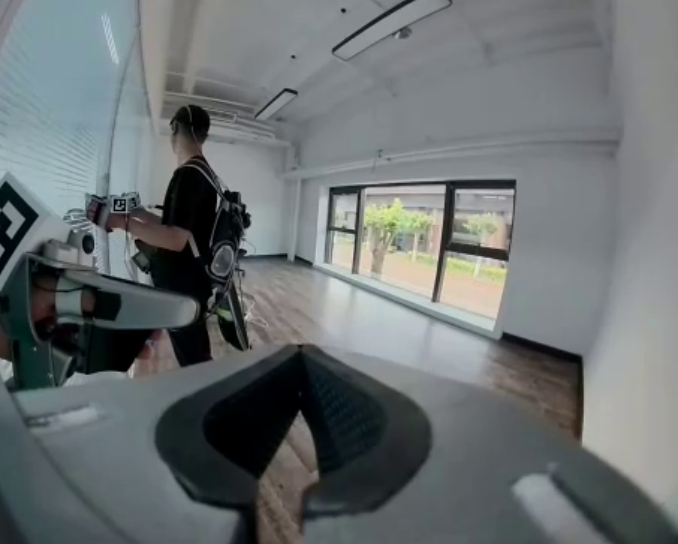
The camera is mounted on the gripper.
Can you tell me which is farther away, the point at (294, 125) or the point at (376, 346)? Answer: Farther: the point at (294, 125)
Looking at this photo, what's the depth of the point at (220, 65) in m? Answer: Somewhere near 2.00 m.
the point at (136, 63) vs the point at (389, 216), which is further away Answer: I think the point at (389, 216).
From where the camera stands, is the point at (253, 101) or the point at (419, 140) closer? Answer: That's the point at (419, 140).
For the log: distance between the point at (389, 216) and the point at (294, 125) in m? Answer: Roughly 2.76 m.
